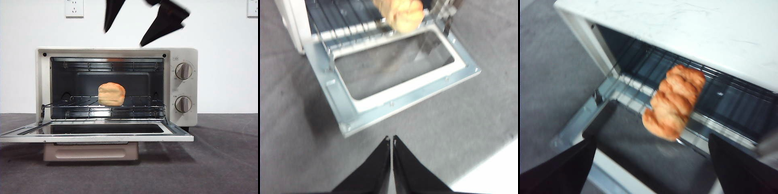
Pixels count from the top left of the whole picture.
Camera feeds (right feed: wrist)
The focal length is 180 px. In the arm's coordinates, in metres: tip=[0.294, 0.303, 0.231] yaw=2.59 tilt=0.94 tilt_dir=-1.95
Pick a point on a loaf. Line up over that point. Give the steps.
Loaf: pixel (674, 101)
Spot straight below the gripper: (679, 180)
Error right in the image: about 0.009 m (measured in the arm's xy plane; from this camera angle, the point appears left of the landing spot)
Error up in the image: about 0.073 m
Image right, in the arm's axes = (cos(yaw), sin(yaw)) = (cos(2.59), sin(2.59)) = (-0.852, 0.524)
Image up, in the arm's axes = (-sin(yaw), cos(yaw)) = (-0.524, -0.852)
Move = error right * image right + error up * image up = 0.009 * (-0.852, 0.524) + 0.073 * (-0.524, -0.852) = (-0.046, -0.057) m
Goal = tip + move = (0.294, 0.303) + (-0.046, -0.057) = (0.248, 0.246) m
Distance to move = sqrt((-0.046)^2 + (-0.057)^2) = 0.073 m
Already lined up (within 0.02 m)? 0.073 >= 0.02, so no
